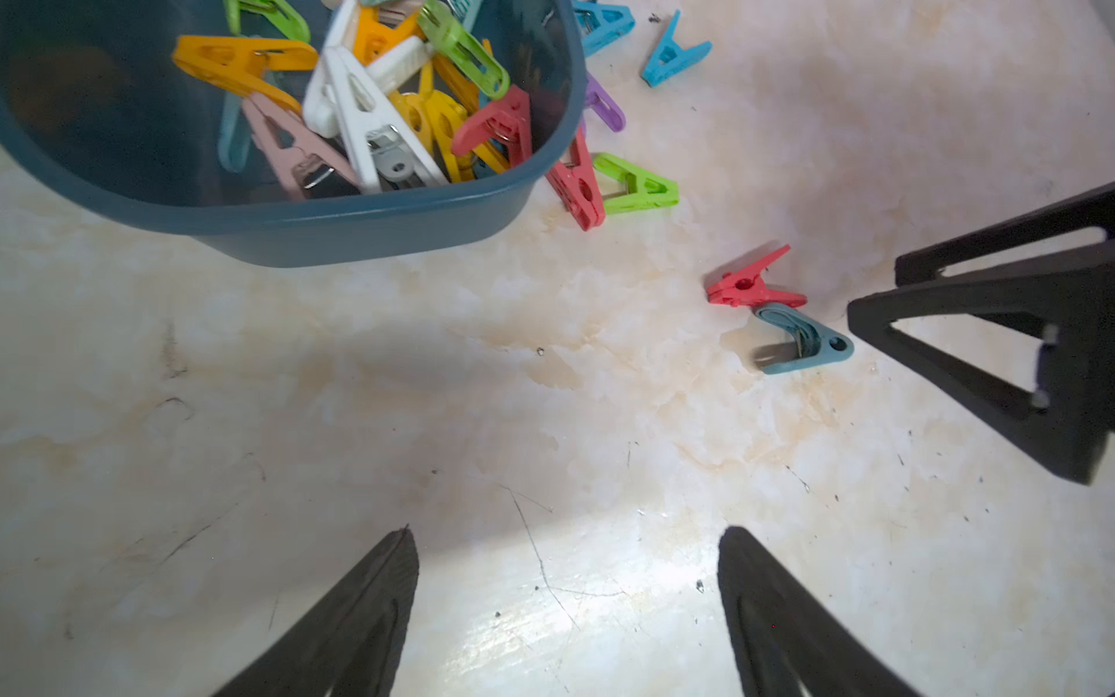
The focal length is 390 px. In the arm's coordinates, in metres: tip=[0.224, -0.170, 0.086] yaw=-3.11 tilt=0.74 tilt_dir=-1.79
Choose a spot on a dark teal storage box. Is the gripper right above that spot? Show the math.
Dark teal storage box: at (110, 119)
Going straight down, the gripper lands at: (519, 507)
Error right in the picture ≈ -0.138 m
Error up in the picture ≈ 0.117 m
Picture right, in the arm's axes = (cos(yaw), sin(yaw)) = (cos(-3.11), sin(-3.11)) = (-1.000, -0.032)
Picture up, in the arm's axes = (-sin(yaw), cos(yaw)) = (0.032, -1.000)
Move = error right * picture right + error up * picture up = -0.138 * (-1.000, -0.032) + 0.117 * (0.032, -1.000) = (0.142, -0.113) m
New position = tip + move = (0.224, -0.170) + (0.142, -0.113) = (0.366, -0.283) m
Length of the move = sqrt(0.142^2 + (-0.113)^2) = 0.181 m
Lined up (within 0.02 m)? 0.181 >= 0.02, so no
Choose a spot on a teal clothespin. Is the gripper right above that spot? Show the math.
Teal clothespin: at (822, 344)
Going straight down, the gripper lands at: (519, 507)
Error right in the picture ≈ 0.155 m
Error up in the picture ≈ 0.071 m
Picture right, in the arm's axes = (cos(yaw), sin(yaw)) = (cos(-3.11), sin(-3.11)) = (-1.000, -0.032)
Picture up, in the arm's axes = (-sin(yaw), cos(yaw)) = (0.032, -1.000)
Move = error right * picture right + error up * picture up = 0.155 * (-1.000, -0.032) + 0.071 * (0.032, -1.000) = (-0.153, -0.076) m
New position = tip + move = (0.224, -0.170) + (-0.153, -0.076) = (0.071, -0.246) m
Length of the move = sqrt((-0.153)^2 + (-0.076)^2) = 0.171 m
Lined up (within 0.02 m)? 0.171 >= 0.02, so no
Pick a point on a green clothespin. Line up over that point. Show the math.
Green clothespin: at (652, 192)
Going straight down, the gripper lands at: (519, 507)
Error right in the picture ≈ 0.068 m
Error up in the picture ≈ 0.148 m
Picture right, in the arm's axes = (cos(yaw), sin(yaw)) = (cos(-3.11), sin(-3.11)) = (-1.000, -0.032)
Picture up, in the arm's axes = (-sin(yaw), cos(yaw)) = (0.032, -1.000)
Move = error right * picture right + error up * picture up = 0.068 * (-1.000, -0.032) + 0.148 * (0.032, -1.000) = (-0.063, -0.150) m
New position = tip + move = (0.224, -0.170) + (-0.063, -0.150) = (0.161, -0.320) m
Length of the move = sqrt((-0.063)^2 + (-0.150)^2) = 0.163 m
Already lined up (within 0.02 m)? 0.163 >= 0.02, so no
